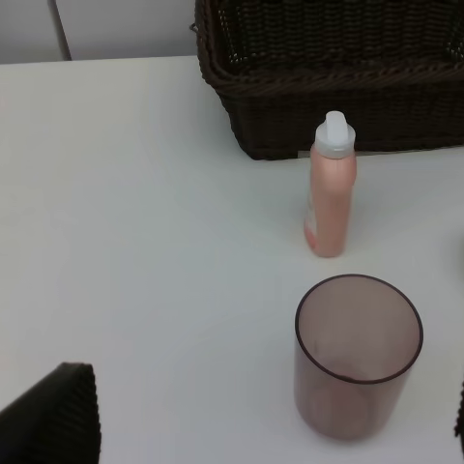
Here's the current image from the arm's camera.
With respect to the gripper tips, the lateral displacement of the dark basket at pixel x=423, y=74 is 5.0 in right.
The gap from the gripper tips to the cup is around 10.0 in.
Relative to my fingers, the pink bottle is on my right.
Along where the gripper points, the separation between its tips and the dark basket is 14.8 in.
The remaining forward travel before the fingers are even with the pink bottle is 11.6 in.
